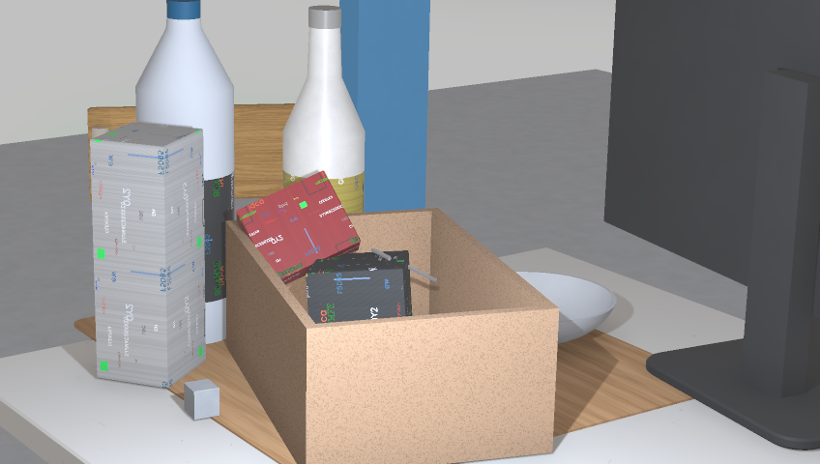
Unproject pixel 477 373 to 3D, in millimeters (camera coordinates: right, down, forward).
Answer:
(51, 109, 1326)

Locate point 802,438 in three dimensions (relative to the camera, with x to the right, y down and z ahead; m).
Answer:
(0.312, 0.164, 1.378)

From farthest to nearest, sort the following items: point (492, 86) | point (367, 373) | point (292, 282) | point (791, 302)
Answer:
point (492, 86), point (292, 282), point (791, 302), point (367, 373)

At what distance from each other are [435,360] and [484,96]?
19.586ft

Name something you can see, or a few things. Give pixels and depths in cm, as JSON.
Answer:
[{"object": "box", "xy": [359, 287], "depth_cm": 140.7}]

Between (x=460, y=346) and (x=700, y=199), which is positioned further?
(x=700, y=199)

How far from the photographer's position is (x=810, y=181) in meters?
1.414

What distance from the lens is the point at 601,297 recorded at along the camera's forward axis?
5.418 ft

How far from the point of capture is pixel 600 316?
1.579 metres

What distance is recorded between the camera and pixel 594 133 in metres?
6.593

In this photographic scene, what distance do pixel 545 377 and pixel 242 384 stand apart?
291 millimetres

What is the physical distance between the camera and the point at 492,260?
1449 millimetres

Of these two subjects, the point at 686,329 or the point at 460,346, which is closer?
the point at 460,346

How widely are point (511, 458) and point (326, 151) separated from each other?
0.366 meters

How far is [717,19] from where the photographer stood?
152.6cm

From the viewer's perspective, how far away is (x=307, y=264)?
4.900ft

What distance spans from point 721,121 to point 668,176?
100mm

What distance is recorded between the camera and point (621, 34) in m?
1.662
